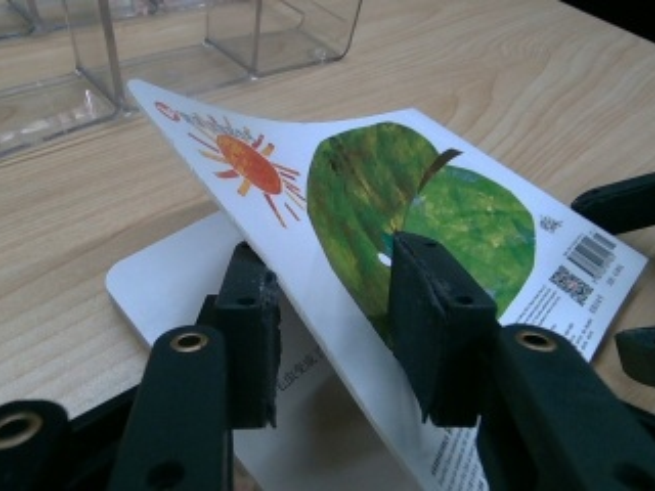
Input: Give the depth of pixel (594, 285) relative to the camera. I need it in inches.
Output: About 7.2in
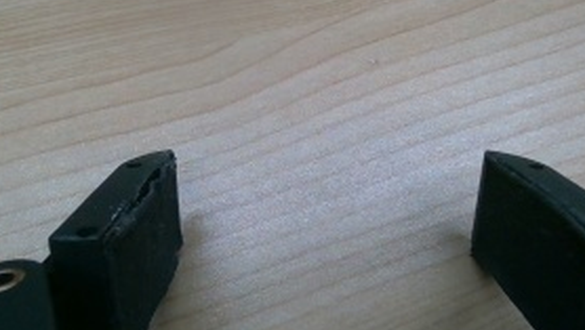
Input: Give the depth of pixel (306, 196) relative to the camera. I need it in inches.
Output: About 4.4in
